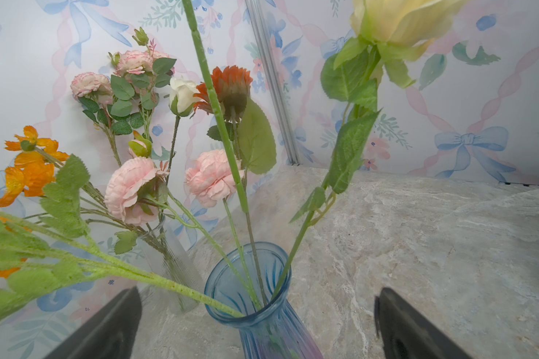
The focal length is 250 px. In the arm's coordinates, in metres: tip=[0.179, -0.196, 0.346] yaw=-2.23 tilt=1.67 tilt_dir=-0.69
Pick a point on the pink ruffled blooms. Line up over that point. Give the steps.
Pink ruffled blooms: at (130, 190)
Spot straight below the gripper: below the picture
Error right in the picture ~ -0.145 m
Error up in the picture ~ 0.176 m
Picture right, in the arm's axes = (cos(yaw), sin(yaw)) = (cos(-2.23), sin(-2.23)) = (-0.612, -0.790)
Picture up, in the arm's axes = (-sin(yaw), cos(yaw)) = (0.790, -0.612)
Move = error right * picture right + error up * picture up = -0.145 * (-0.612, -0.790) + 0.176 * (0.790, -0.612) = (0.228, 0.007) m
Goal = tip + move = (0.179, -0.196) + (0.228, 0.007) = (0.407, -0.189) m
Length of the move = sqrt(0.228**2 + 0.007**2) = 0.228 m
Lined up to begin with (within 0.02 m)? 0.228 >= 0.02, so no
